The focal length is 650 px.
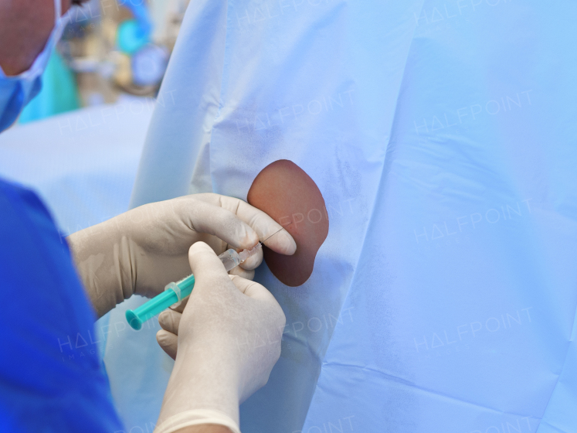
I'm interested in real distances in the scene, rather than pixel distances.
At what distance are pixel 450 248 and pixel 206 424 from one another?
1.13 feet

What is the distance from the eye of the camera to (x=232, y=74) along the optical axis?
0.93 m

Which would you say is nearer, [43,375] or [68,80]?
[43,375]

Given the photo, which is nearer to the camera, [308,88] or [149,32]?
[308,88]

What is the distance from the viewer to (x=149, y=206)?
96 centimetres

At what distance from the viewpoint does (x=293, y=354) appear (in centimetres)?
90

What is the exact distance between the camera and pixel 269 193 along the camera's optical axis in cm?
90

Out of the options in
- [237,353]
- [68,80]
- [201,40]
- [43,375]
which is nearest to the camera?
[43,375]

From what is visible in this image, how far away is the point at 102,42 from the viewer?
2833 millimetres

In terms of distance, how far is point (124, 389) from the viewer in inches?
45.3

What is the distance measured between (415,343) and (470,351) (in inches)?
2.5

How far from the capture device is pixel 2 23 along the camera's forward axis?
59cm

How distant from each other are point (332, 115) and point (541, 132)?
9.4 inches

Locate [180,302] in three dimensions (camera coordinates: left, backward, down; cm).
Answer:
(16, -92, 12)

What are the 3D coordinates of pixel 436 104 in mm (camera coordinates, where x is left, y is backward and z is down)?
(-172, -769, -131)

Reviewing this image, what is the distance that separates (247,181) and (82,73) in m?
2.06

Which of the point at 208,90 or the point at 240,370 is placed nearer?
the point at 240,370

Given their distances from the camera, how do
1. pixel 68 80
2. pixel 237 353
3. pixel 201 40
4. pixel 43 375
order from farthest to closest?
1. pixel 68 80
2. pixel 201 40
3. pixel 237 353
4. pixel 43 375

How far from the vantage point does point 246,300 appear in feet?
2.68

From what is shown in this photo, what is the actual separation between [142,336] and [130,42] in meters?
1.74

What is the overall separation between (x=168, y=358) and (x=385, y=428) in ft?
1.42

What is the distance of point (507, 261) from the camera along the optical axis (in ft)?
2.56

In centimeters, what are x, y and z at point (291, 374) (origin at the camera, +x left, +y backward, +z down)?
(0, -91, 22)
